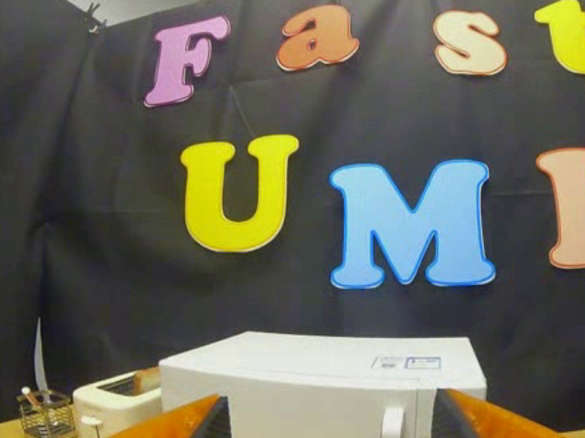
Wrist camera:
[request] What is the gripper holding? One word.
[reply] Nothing
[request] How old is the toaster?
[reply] The photo doesn't show how old the toaster is, so I can't tell.
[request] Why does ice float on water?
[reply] Ice floats because it is less dense than liquid water.
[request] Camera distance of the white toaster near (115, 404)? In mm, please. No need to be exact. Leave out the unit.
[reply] 528
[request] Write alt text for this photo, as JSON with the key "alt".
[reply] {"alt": "Colorful letters on a black backdrop above a white boxy appliance and a toaster, with orange gripper fingers at the bottom"}
